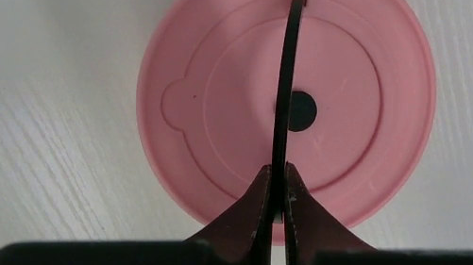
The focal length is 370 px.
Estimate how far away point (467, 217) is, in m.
0.197
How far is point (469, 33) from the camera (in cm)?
17.2
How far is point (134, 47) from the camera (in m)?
0.155
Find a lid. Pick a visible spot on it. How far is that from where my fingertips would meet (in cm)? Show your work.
Where the fingertips would meet: at (277, 171), depth ~ 14.9 cm
Lid: at (363, 80), depth ~ 16.2 cm
Forward = object depth - fingertip depth = 16.2 - 14.9 = 1.3 cm
Right of the fingertips ~ 3.7 cm
Down from the fingertips ~ -3.8 cm
Straight-line distance = sqrt(forward**2 + right**2 + down**2) = sqrt(1.3**2 + 3.7**2 + (-3.8)**2) = 5.5 cm
